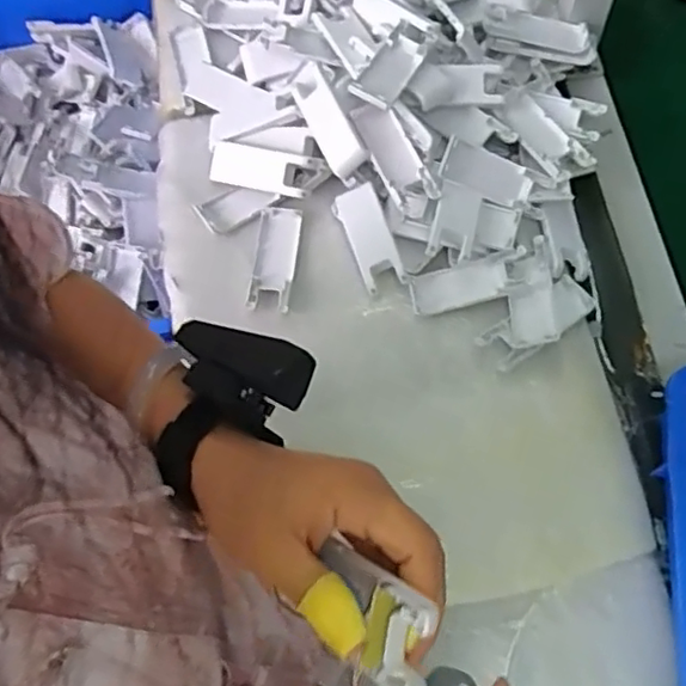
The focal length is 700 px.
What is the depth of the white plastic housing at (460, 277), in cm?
61.8
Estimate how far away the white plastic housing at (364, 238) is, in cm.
63.2
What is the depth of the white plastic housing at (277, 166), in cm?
66.0
